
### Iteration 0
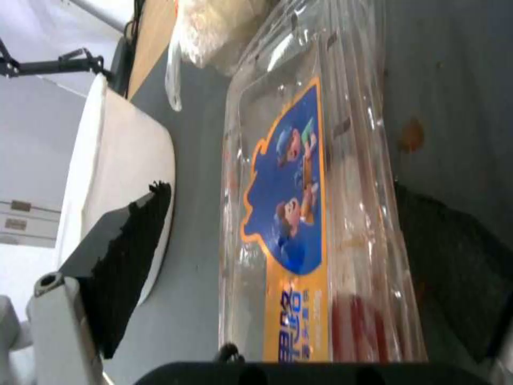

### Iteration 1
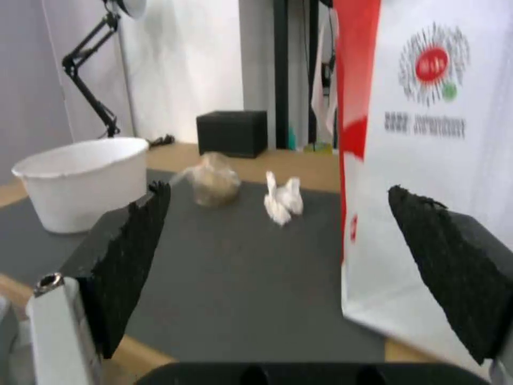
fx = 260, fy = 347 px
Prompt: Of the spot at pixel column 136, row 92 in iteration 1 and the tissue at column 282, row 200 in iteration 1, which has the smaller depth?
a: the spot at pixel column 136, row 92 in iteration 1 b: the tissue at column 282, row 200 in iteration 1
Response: b

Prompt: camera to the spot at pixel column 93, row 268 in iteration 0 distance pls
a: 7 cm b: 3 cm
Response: a

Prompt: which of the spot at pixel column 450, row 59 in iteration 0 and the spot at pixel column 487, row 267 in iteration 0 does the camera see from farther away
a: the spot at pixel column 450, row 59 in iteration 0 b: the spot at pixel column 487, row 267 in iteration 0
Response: a

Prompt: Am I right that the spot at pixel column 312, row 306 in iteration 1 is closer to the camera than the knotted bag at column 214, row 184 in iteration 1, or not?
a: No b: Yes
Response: b

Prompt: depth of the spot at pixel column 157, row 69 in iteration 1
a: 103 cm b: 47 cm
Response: a

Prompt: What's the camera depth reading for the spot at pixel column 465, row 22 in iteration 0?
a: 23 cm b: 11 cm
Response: b

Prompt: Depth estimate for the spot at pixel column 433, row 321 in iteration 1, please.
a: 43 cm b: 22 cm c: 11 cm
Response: b

